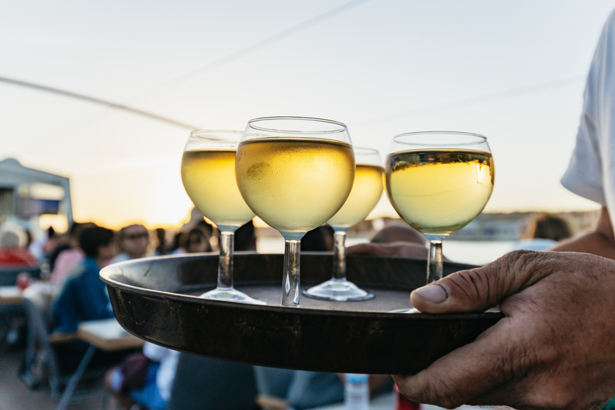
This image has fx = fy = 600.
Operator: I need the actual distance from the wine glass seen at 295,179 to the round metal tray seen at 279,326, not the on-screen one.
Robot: Roughly 0.125 m.
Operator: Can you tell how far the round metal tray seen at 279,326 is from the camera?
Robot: The depth is 0.374 m.
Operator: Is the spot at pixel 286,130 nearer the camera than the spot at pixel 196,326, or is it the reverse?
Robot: The spot at pixel 196,326 is the nearer one.
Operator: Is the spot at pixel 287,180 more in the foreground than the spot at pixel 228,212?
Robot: yes
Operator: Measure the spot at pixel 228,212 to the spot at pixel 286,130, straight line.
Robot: Just about 0.137 m.
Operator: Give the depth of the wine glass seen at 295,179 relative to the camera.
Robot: Depth: 0.455 m.
